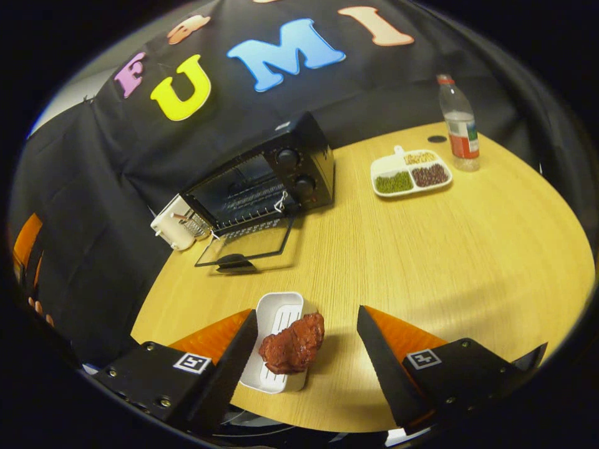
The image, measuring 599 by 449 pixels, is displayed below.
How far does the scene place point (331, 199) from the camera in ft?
1.267

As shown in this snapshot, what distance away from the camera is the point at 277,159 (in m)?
0.313

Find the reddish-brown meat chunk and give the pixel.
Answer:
[293,343]

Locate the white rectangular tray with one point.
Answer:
(278, 312)

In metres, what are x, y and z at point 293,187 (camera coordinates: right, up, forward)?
(-0.011, 0.078, 0.363)

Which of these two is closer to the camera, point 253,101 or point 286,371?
point 286,371

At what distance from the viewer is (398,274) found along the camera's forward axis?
216 mm

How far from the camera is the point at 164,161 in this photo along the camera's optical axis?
0.752 metres

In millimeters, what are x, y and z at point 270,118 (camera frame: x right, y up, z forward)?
(-99, 406, 581)

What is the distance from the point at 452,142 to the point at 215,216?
557 mm

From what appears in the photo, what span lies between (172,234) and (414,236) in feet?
2.210

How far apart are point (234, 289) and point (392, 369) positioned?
0.340 meters

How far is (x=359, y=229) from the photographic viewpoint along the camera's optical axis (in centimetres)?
30.8

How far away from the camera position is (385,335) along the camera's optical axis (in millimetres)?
92

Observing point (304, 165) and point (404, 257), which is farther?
point (304, 165)

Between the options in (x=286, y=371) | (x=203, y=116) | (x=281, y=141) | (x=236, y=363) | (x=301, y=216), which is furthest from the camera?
(x=203, y=116)

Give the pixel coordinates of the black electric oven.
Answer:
[264, 181]

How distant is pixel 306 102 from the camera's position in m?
0.523

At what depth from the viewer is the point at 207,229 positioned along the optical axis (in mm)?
613

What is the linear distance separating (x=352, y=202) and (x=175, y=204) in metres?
0.573
